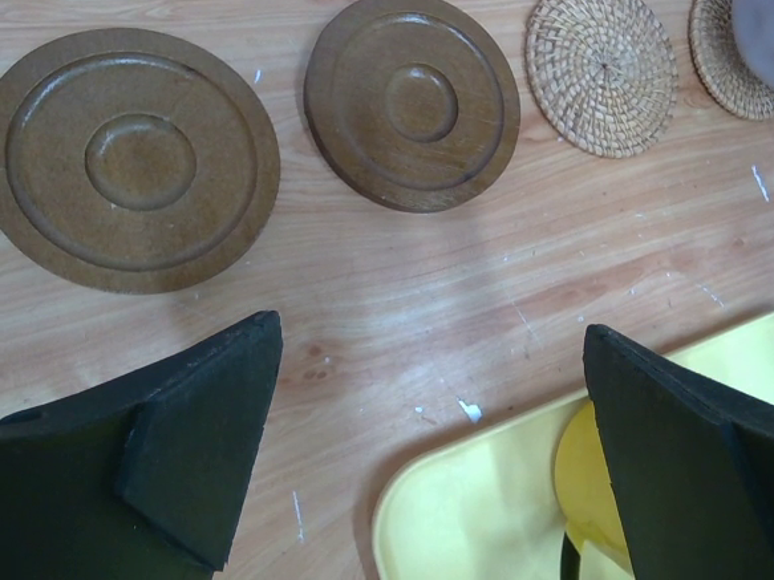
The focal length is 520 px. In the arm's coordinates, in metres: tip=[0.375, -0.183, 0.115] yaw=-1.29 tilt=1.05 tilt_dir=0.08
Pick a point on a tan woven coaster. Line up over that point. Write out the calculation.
Tan woven coaster: pixel (600, 61)
Where the gripper would land: (360, 333)
Offset right in the picture ≈ 0.131 m
Offset up in the picture ≈ 0.160 m
Picture right, in the arm's axes = (cos(yaw), sin(yaw)) = (cos(-1.29), sin(-1.29)) = (0.277, -0.961)
Picture up, in the arm's axes = (-sin(yaw), cos(yaw)) = (0.961, 0.277)
Move = offset right × picture right + offset up × picture up = 0.131 × (0.277, -0.961) + 0.160 × (0.961, 0.277) = (0.190, -0.082) m
Goal = tip + move = (0.375, -0.183) + (0.190, -0.082) = (0.565, -0.265) m
Distance to move = √(0.190² + (-0.082)²) = 0.207 m
Lined up before moving (within 0.02 m)? 0.207 ≥ 0.02, so no
